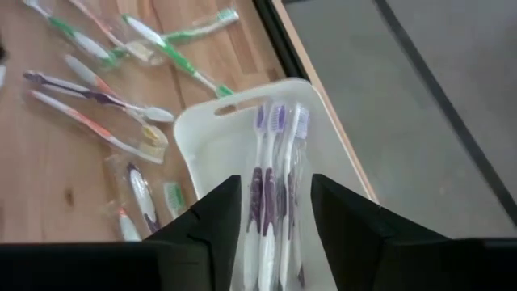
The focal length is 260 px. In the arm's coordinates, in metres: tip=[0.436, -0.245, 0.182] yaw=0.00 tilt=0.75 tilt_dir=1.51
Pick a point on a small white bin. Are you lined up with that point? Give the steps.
Small white bin: at (202, 137)
Going straight down, the gripper lands at: (259, 221)
Error right in the image ≈ -0.059 m
Error up in the image ≈ 0.086 m
Image right, in the arm's axes = (cos(yaw), sin(yaw)) = (cos(0.00), sin(0.00)) = (1.000, 0.000)
Image up, in the arm's axes = (-sin(yaw), cos(yaw)) = (0.000, 1.000)
Move = error right * image right + error up * image up = -0.059 * (1.000, 0.000) + 0.086 * (0.000, 1.000) = (-0.059, 0.086) m
Target = tip + move = (0.436, -0.245) + (-0.059, 0.086) = (0.377, -0.159) m
Distance to move = sqrt((-0.059)^2 + 0.086^2) = 0.104 m
Lined up (within 0.02 m)? 0.104 >= 0.02, so no
